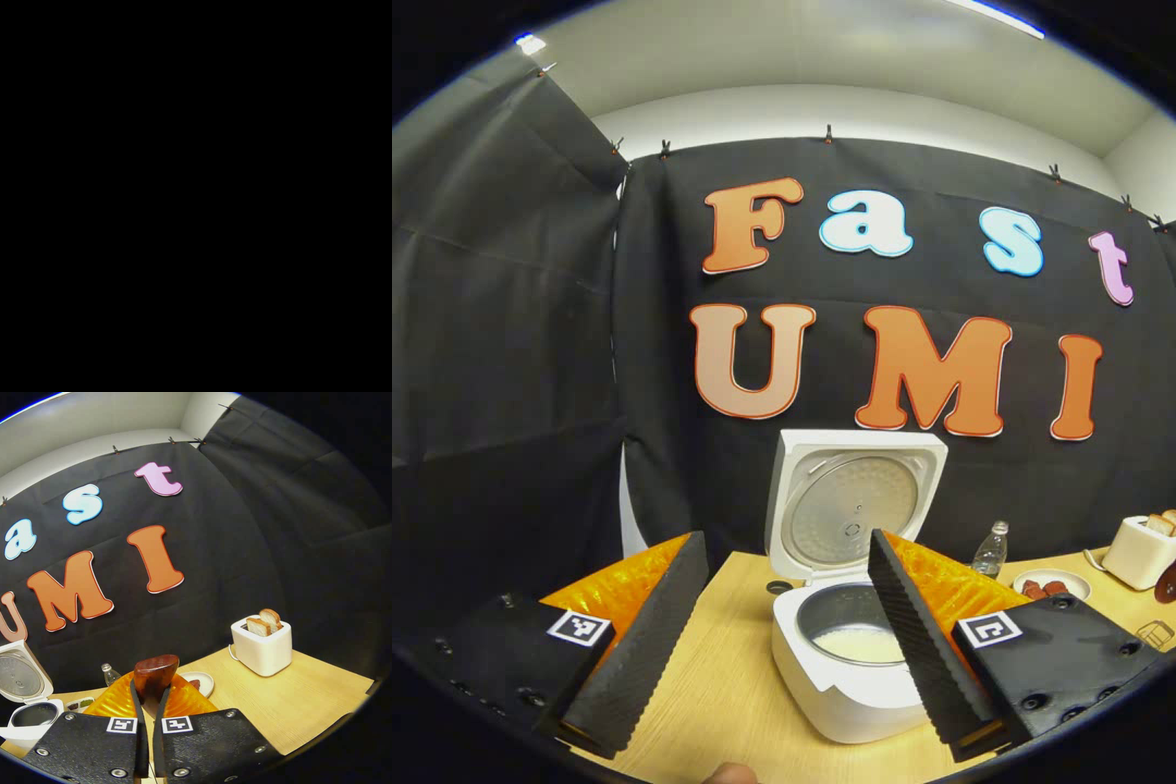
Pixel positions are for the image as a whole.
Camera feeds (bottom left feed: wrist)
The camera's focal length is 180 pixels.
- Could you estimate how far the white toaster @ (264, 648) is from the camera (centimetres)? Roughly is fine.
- 41 cm
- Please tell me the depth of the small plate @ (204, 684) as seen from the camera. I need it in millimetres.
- 493 mm
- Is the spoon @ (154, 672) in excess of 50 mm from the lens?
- yep
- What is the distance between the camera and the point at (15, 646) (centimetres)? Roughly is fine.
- 24 cm
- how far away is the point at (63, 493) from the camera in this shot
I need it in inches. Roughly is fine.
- 21 in
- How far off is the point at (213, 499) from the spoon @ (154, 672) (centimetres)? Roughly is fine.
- 83 cm
